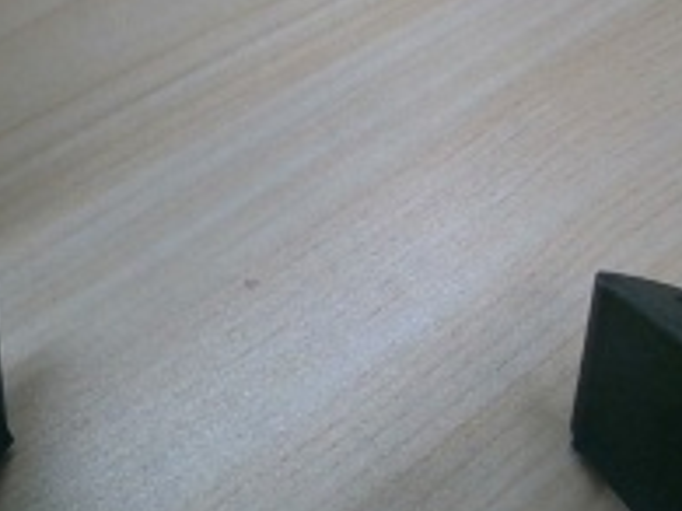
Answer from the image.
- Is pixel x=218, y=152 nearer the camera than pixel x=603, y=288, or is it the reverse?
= pixel x=603, y=288
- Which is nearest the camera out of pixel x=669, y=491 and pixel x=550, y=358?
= pixel x=669, y=491
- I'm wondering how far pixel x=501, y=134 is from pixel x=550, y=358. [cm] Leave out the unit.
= 4.1
